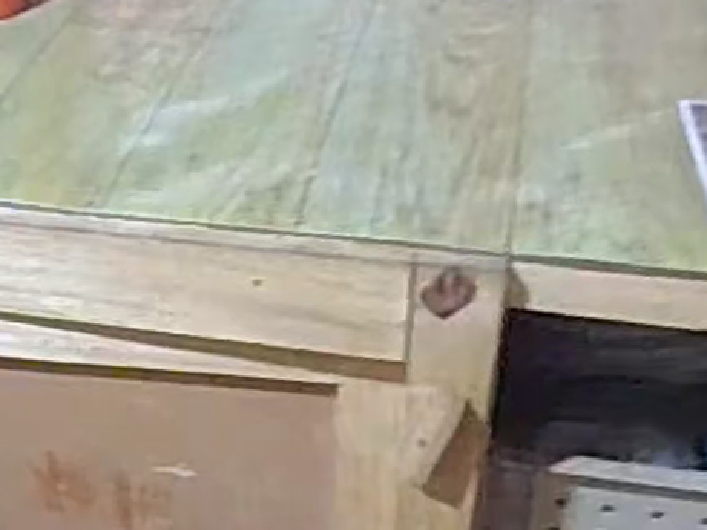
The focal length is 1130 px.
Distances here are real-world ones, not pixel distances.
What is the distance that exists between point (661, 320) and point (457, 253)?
0.12 meters

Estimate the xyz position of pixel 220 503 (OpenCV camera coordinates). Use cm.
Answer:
(-10.3, 18.3, 85.3)

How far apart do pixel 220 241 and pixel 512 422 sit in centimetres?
43.5

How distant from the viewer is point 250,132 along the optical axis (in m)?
0.80

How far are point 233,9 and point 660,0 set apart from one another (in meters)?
0.34

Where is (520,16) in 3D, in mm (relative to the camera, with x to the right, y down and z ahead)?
(127, -199, 964)

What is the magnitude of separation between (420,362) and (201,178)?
0.604ft

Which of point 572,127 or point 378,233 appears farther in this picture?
point 572,127

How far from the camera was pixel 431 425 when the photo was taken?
2.341 ft

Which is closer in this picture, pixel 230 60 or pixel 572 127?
pixel 572 127

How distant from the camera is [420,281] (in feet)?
2.24

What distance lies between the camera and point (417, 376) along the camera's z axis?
2.344 feet

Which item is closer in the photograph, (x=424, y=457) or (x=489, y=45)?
(x=424, y=457)

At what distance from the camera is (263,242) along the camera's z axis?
0.69 meters

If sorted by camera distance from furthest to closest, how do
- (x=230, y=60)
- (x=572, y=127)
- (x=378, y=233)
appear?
(x=230, y=60) → (x=572, y=127) → (x=378, y=233)

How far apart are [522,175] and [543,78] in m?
0.14

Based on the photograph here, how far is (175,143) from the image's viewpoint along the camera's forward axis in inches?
30.92

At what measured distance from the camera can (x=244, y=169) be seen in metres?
0.74

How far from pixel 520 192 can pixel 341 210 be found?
114mm

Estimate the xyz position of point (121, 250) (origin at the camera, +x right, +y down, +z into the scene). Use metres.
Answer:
(-0.146, -0.009, 0.697)

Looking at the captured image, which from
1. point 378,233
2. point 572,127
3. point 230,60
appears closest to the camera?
point 378,233

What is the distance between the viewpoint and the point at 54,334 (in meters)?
0.77

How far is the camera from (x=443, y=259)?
67.9 cm
